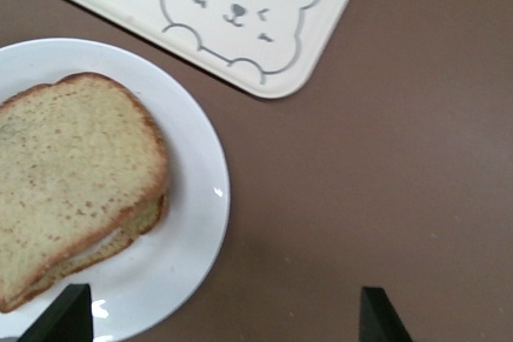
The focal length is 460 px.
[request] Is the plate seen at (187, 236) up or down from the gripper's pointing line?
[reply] down
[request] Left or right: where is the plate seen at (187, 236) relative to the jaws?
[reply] left
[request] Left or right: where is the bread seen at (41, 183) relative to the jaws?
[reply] left
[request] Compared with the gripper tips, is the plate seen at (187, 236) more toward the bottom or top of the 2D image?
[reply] top
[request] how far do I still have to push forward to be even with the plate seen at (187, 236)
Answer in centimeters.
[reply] 18.9
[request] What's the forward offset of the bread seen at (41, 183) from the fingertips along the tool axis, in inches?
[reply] 5.3
